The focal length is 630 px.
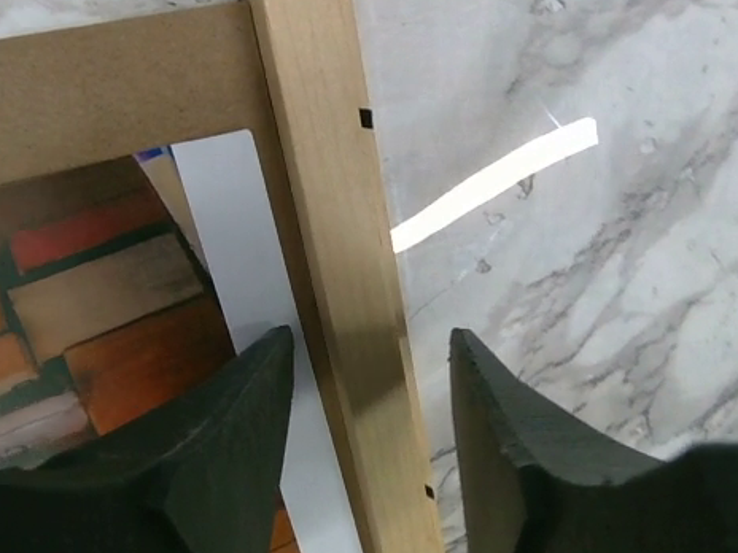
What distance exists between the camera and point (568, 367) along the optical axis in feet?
0.627

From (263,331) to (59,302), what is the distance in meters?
0.044

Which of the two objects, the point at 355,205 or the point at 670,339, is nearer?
the point at 355,205

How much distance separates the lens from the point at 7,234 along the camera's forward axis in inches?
4.97

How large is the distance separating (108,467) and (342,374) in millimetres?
81

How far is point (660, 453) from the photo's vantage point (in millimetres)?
220

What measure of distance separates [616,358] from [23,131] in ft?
0.567

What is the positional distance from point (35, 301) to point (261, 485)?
0.198 feet

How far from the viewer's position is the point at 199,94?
0.130 metres

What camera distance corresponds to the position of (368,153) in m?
0.133

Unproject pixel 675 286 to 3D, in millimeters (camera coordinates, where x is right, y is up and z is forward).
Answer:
(98, -3, 195)

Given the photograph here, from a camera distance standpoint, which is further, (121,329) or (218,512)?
(121,329)

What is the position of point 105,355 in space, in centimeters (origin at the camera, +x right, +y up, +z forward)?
(-5.7, -1.7, 13.9)

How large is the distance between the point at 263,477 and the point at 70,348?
2.01 inches

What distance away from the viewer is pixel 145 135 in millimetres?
129

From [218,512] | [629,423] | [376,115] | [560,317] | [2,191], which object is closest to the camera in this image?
[218,512]

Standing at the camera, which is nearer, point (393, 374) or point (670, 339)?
point (393, 374)

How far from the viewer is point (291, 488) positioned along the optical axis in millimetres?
167

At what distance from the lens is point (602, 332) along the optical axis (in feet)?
0.627

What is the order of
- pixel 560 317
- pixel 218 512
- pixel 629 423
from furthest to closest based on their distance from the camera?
1. pixel 629 423
2. pixel 560 317
3. pixel 218 512

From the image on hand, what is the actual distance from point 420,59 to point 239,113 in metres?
0.044

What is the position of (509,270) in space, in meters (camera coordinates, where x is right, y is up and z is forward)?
(0.039, 0.002, 0.172)

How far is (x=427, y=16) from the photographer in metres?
0.142
